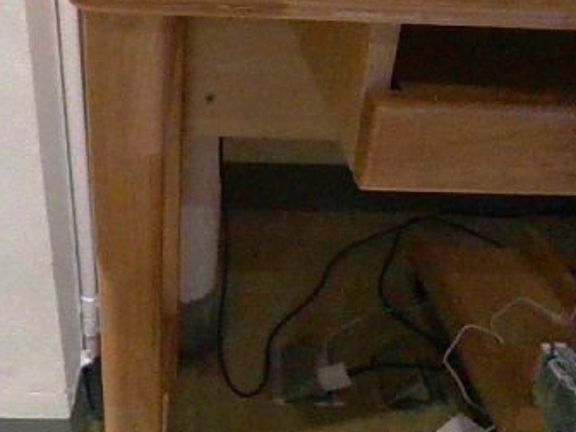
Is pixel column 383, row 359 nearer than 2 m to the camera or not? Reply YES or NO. YES
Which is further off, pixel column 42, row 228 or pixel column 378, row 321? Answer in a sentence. My answer is pixel column 378, row 321.
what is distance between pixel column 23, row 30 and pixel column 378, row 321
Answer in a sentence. I get 0.83 m.
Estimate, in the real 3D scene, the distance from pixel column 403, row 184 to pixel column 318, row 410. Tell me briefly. ~0.76 m
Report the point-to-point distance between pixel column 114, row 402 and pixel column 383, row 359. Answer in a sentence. The distance is about 0.77 m.
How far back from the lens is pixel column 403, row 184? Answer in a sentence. That's 0.33 m.
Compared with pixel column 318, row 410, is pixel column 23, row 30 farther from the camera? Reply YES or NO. NO
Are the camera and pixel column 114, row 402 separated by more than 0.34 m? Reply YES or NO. YES
